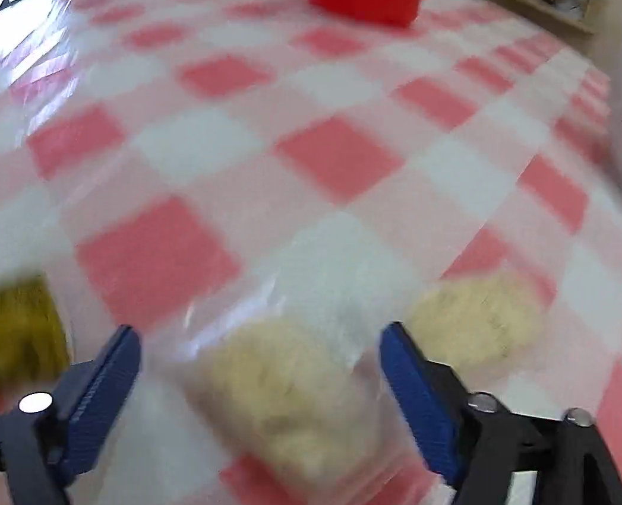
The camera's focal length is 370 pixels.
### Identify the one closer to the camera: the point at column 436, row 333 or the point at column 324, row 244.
point at column 436, row 333

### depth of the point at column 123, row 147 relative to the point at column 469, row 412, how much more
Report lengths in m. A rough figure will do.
0.10

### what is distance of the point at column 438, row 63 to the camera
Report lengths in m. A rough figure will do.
0.30

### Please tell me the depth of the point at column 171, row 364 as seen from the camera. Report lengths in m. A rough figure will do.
0.12

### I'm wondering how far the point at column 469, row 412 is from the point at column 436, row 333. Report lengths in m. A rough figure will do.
0.06

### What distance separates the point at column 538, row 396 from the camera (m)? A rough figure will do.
0.13

